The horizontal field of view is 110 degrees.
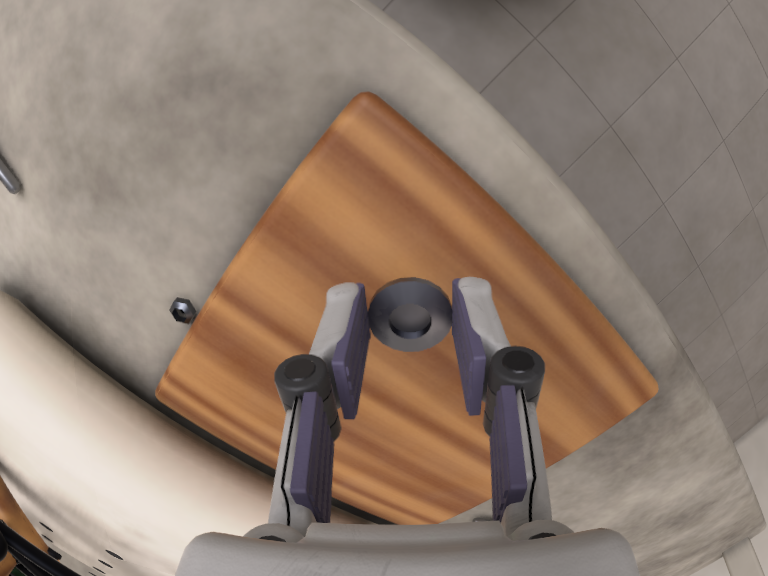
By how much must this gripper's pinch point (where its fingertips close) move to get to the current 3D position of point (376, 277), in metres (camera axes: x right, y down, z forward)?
(-0.013, -0.021, 0.105)

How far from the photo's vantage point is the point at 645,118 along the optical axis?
0.832 metres

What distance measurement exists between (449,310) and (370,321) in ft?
0.097

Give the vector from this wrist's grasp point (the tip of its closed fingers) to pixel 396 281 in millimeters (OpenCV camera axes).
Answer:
(-4, -17, 6)

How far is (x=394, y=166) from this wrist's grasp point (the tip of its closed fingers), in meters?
0.106

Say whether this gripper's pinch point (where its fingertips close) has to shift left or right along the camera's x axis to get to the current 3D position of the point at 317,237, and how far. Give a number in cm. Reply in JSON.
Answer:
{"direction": "left", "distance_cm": 4.8}

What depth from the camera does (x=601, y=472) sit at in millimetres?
374

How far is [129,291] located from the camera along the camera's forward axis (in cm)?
27.8

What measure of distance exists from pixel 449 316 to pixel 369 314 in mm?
30

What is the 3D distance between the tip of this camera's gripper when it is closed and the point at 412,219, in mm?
101

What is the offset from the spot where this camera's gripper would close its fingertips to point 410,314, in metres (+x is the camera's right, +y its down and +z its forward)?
(0.001, -0.005, 0.014)

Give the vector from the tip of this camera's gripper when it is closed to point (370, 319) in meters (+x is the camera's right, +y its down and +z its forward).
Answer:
(-0.014, -0.003, 0.013)

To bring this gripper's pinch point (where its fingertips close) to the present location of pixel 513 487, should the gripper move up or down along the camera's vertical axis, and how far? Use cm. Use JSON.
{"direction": "down", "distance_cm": 2.4}

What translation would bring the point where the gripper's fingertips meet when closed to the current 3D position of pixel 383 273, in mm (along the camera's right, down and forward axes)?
(-9, -24, 103)

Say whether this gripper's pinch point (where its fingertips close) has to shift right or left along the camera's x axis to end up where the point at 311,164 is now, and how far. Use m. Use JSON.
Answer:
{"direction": "left", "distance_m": 0.048}

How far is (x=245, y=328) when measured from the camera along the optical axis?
26.6cm

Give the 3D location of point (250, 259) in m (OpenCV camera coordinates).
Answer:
(-0.083, -0.018, 0.238)

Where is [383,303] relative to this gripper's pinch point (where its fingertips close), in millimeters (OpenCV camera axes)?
(-9, -9, 8)

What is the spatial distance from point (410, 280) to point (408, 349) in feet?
0.099

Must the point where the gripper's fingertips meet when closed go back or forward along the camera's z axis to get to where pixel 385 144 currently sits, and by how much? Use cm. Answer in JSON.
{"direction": "forward", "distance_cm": 6.4}
